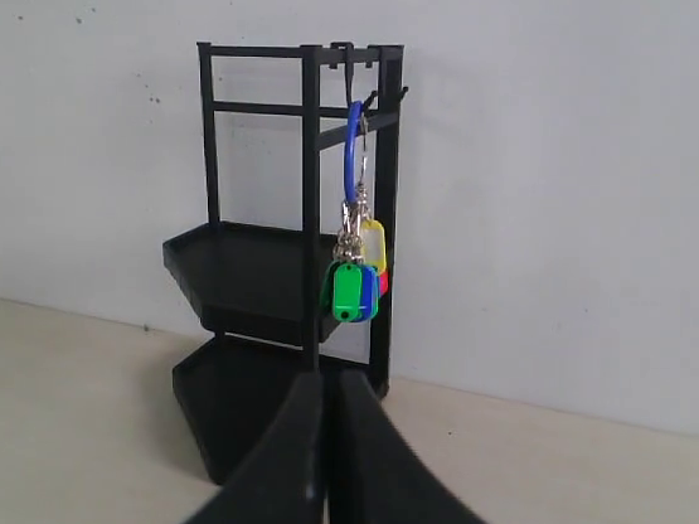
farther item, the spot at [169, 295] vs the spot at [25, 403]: The spot at [169, 295].
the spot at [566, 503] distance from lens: 56.7 cm.
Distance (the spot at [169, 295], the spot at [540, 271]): 48.7 cm.
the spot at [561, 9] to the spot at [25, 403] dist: 69.3 cm.
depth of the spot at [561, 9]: 57.2 cm.
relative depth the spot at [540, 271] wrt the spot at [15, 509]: 11.7 cm.
